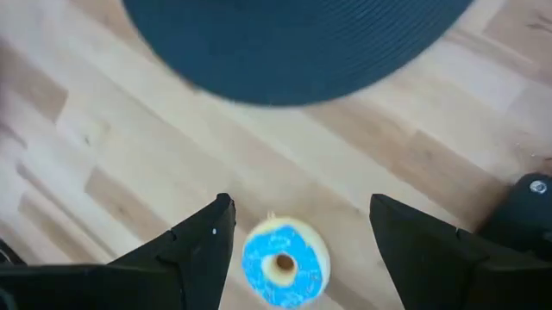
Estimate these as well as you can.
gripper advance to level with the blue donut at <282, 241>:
100 millimeters.
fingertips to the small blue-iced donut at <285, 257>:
149 millimeters.
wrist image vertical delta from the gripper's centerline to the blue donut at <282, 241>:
Down 95 millimeters.
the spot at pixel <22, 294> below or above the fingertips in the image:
Below.
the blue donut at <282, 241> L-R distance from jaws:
Left 7 millimeters.
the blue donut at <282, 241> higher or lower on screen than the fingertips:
Lower.
